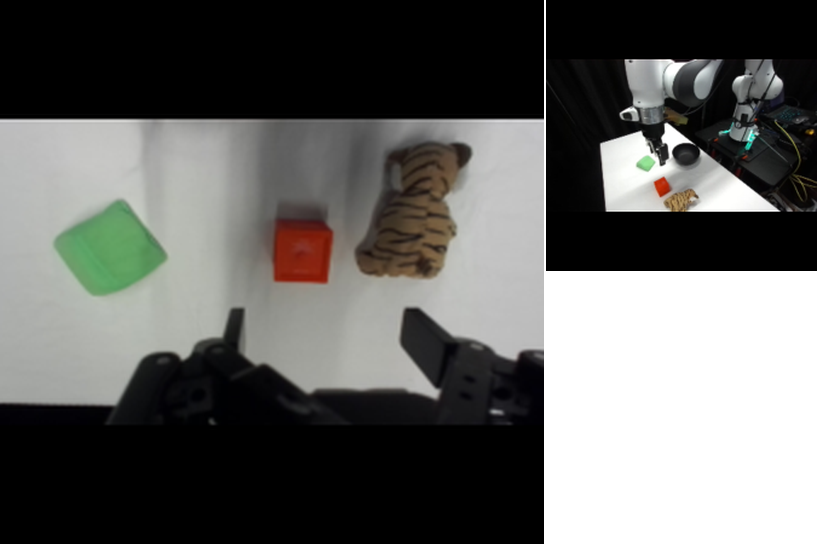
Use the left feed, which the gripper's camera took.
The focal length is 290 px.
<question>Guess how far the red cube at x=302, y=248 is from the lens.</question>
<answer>292 millimetres</answer>
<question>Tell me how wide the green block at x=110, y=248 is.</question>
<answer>93 millimetres</answer>
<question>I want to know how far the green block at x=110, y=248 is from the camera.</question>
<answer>313 millimetres</answer>
